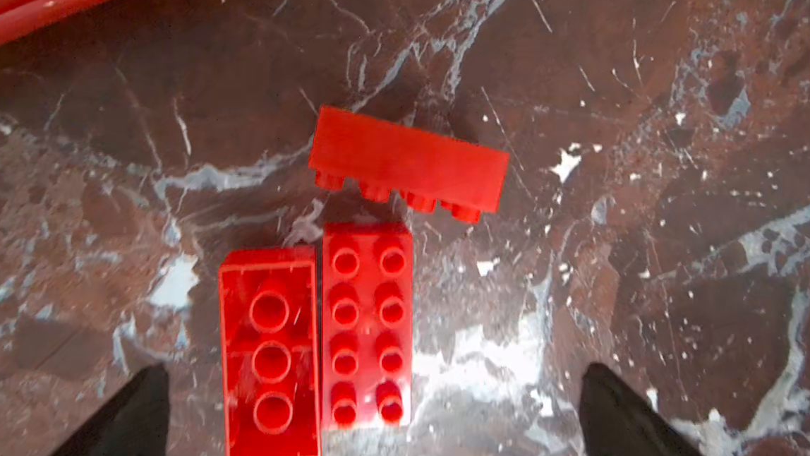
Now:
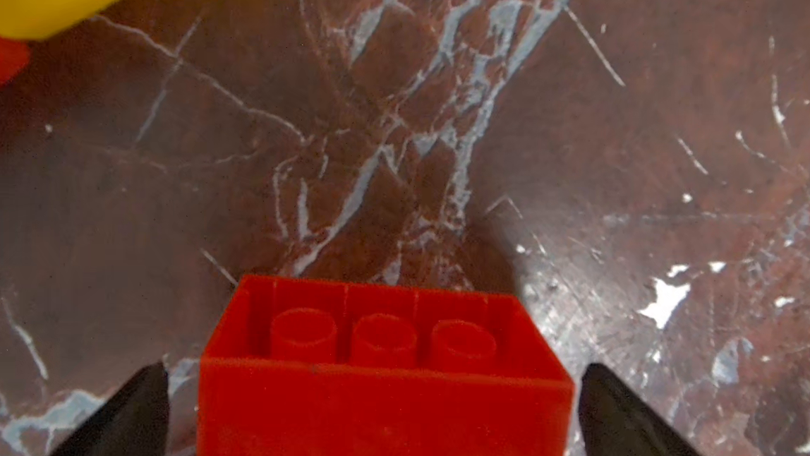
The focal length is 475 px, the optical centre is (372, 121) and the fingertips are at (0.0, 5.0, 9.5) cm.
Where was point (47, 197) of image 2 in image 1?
[214, 40]
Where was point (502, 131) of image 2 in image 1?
[481, 46]
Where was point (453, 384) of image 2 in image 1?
[449, 143]
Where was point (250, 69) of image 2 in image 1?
out of view
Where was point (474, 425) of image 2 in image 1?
[458, 169]
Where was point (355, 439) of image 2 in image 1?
[394, 163]
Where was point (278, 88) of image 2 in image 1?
out of view
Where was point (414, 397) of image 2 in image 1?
[429, 147]
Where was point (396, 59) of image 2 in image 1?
out of view
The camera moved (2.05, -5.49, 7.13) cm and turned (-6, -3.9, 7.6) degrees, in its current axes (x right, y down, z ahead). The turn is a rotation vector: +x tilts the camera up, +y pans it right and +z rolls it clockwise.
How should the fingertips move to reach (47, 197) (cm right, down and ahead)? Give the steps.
In image 1: (214, 40)
Lens distortion: small
Corrected for the turn = (214, 40) rotated by (6, 3.9, -7.6) degrees = (234, 10)
Shift in x = 234 - 47 = 187 px
Pixels from centre = 234 - 372 = -138 px
Depth = (focal length * move right - pixels from centre * move ahead) / shift = (475 * 2.05 - (-138) * 7.13) / 187 = (973.75 - (-983.94)) / 187 = 1957.69 / 187 = 10.5 cm
Right of the camera = (x - centre x) * depth / focal length = (47 - 372) * 10.5 / 475 = -7.2 cm
Down from the camera = (y - centre y) * depth / focal length = (197 - 121) * 10.5 / 475 = 1.7 cm
Offset = (right, down, depth) - fingertips = (-7.2, 1.7, 10.5) - (0.0, 5.0, 9.5) = (-7.2, -3.3, 1.0) cm
Would closing now pinch that exact spot? no
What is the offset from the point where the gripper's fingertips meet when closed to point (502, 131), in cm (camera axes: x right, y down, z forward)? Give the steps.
In image 1: (481, 46)
Lens distortion: small
Corrected for the turn = (481, 46) rotated by (6, 3.9, -7.6) degrees = (504, -24)
Shift in y = -24 - 131 = -155 px
Pixels from centre = -24 - 121 = -145 px
Depth = (focal length * move down - pixels from centre * move ahead) / shift = (475 * (-5.49) - (-145) * 7.13) / (-155) = (-2607.75 - (-1033.85)) / (-155) = -1573.9 / (-155) = 10.2 cm
Right of the camera = (x - centre x) * depth / focal length = (502 - 372) * 10.2 / 475 = 2.8 cm
Down from the camera = (y - centre y) * depth / focal length = (131 - 121) * 10.2 / 475 = 0.2 cm
Offset = (right, down, depth) - fingertips = (2.8, 0.2, 10.2) - (0.0, 5.0, 9.5) = (2.8, -4.8, 0.7) cm
Would closing now pinch that exact spot? no
